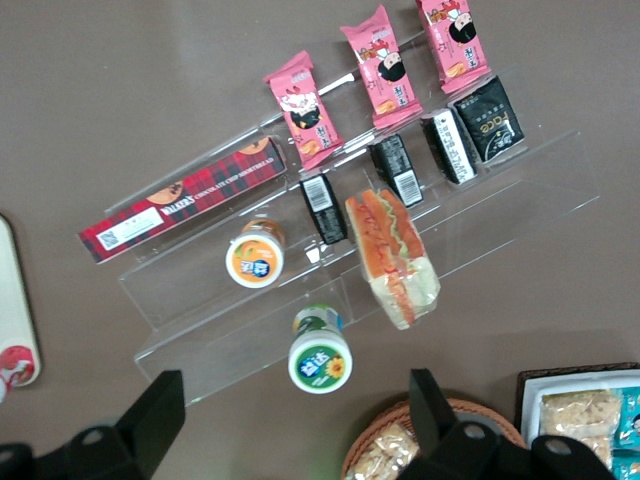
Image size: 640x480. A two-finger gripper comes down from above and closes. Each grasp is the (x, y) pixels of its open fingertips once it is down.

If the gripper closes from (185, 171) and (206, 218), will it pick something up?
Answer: Yes

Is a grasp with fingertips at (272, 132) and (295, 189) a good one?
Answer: No

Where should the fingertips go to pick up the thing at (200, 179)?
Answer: [[174, 174], [202, 222]]

